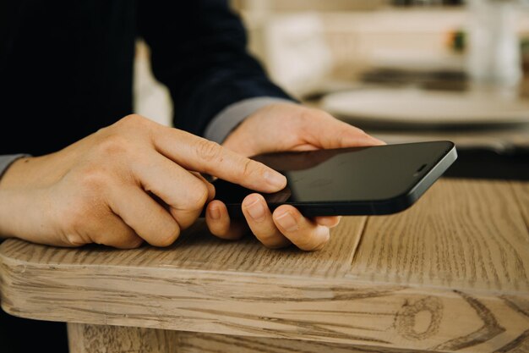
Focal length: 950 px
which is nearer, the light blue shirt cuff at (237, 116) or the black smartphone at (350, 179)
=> black smartphone
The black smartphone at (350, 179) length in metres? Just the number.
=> 0.127
